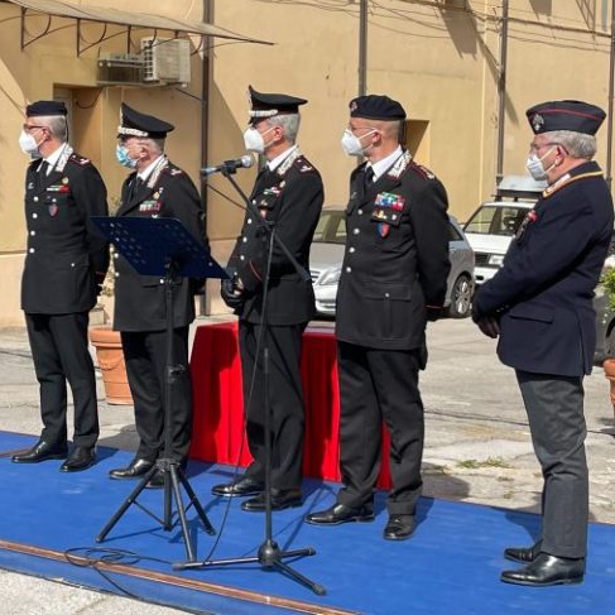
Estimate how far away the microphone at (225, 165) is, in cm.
582.8
